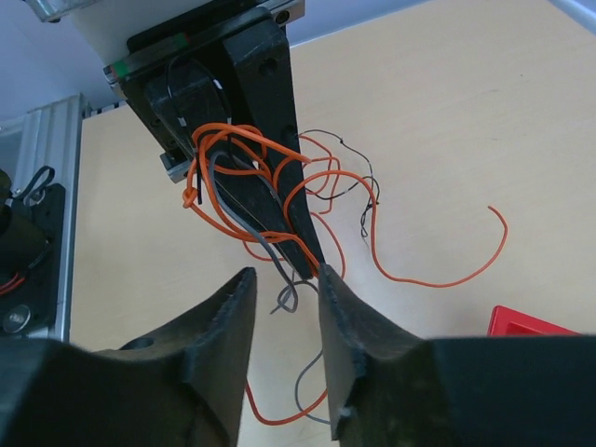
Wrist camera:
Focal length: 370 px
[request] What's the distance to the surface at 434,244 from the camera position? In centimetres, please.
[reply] 35.6 cm
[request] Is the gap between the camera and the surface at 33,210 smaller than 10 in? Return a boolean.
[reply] False
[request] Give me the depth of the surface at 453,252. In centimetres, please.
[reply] 34.9 cm
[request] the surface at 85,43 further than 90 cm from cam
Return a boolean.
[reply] False
